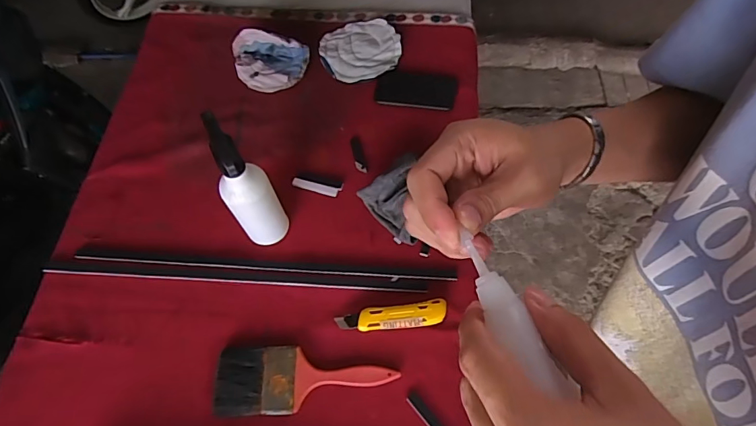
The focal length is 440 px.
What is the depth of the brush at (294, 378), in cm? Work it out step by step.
Edges: (215, 376), (401, 376)
Physical span across the view ≈ 25.7 cm
Apparent span = 401 - 215 = 186 px
Depth = focal length · physical span / apparent span = 440 · 25.7 / 186 = 60.8 cm
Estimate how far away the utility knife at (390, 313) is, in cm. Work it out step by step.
Edges: (337, 325), (447, 310)
Physical span across the view ≈ 16.0 cm
Apparent span = √((447 - 337)² + (325 - 310)²) = 111 px
Depth = focal length · physical span / apparent span = 440 · 16.0 / 111 = 63.4 cm
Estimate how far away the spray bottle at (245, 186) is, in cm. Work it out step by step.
Edges: (206, 111), (273, 244)
Physical span across the view ≈ 21.4 cm
Apparent span = √((273 - 206)² + (244 - 111)²) = 149 px
Depth = focal length · physical span / apparent span = 440 · 21.4 / 149 = 63.2 cm
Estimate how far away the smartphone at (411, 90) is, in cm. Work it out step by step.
Edges: (376, 85), (457, 93)
Physical span across the view ≈ 15.6 cm
Apparent span = √((457 - 376)² + (93 - 85)²) = 81 px
Depth = focal length · physical span / apparent span = 440 · 15.6 / 81 = 84.7 cm
